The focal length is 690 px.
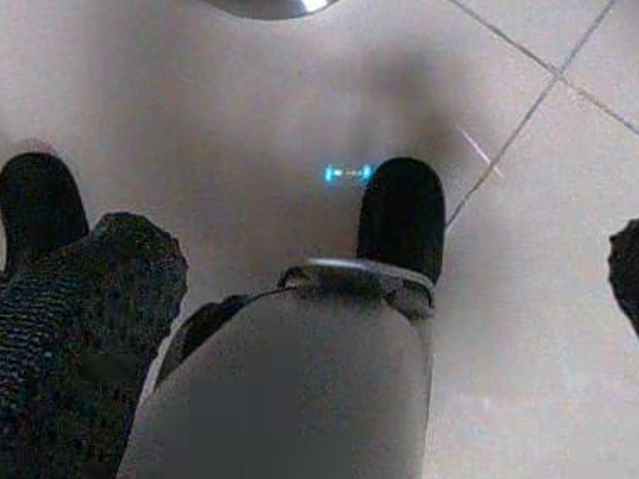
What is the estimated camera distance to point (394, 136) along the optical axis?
0.556m

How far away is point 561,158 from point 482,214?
3.06 inches

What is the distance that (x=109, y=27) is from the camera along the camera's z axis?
564 mm

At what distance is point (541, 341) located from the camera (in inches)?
22.02

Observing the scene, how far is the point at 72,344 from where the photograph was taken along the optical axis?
7.4 centimetres

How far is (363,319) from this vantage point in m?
0.234

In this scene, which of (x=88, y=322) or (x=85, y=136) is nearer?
(x=88, y=322)

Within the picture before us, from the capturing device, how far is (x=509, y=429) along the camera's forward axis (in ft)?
1.869

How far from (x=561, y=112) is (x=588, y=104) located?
0.87 inches

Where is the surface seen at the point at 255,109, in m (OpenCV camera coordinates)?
(-0.053, -0.109, 0.566)

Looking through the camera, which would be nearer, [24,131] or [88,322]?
[88,322]

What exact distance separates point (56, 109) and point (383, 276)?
375 millimetres

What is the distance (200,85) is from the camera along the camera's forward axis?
567 mm

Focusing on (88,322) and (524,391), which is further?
(524,391)

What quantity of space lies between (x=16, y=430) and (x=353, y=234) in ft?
1.682

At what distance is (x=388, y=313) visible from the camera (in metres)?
0.273

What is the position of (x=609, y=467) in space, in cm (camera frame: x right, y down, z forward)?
(23.6, 18.6, 56.2)

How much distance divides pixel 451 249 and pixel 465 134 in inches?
3.74

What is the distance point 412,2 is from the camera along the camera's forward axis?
53.4 centimetres

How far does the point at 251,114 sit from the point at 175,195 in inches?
3.74

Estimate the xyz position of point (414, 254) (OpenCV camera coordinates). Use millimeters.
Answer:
(71, 11, 512)
